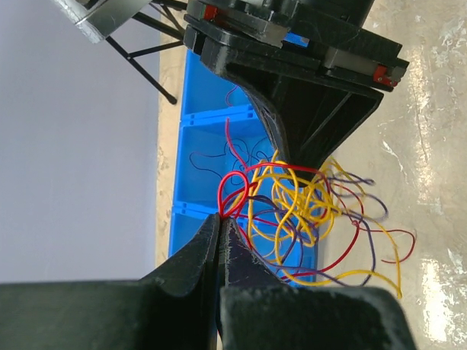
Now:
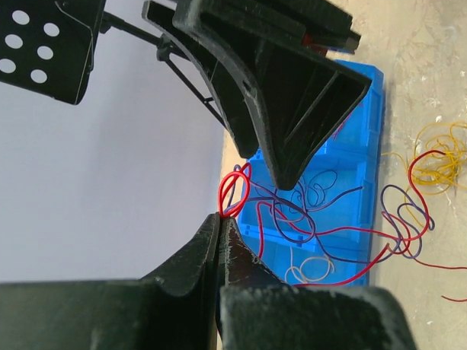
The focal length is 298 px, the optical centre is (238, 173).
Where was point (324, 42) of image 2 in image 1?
moved
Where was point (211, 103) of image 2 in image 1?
[137, 59]
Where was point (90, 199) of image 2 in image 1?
out of view
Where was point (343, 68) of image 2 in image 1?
moved
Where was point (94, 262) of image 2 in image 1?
[5, 258]
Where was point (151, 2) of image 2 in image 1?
moved
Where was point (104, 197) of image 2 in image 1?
[10, 180]
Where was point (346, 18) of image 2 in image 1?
moved
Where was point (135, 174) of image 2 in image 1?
[50, 149]
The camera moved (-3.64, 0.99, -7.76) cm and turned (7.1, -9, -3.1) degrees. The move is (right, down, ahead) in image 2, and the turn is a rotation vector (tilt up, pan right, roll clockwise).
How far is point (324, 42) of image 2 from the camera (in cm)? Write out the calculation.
In image 1: it moved, so can't triangulate
Depth by eye ≈ 15.3 cm
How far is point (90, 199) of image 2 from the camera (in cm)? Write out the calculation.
In image 1: out of view, so can't triangulate
Depth by eye ≈ 72.6 cm
